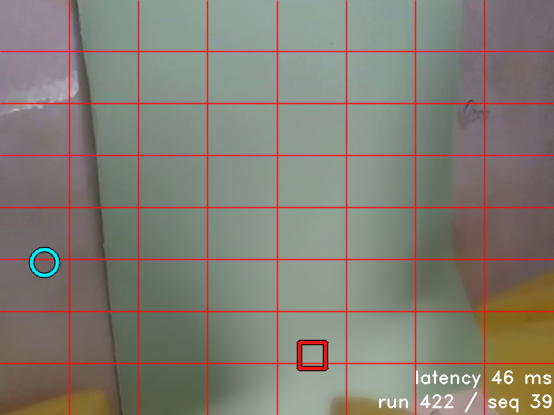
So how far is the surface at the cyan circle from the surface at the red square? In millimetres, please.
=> It comes to 63 mm.
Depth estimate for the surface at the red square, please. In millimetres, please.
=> Approximately 126 mm.
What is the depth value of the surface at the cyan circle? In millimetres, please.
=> 85 mm from the camera.
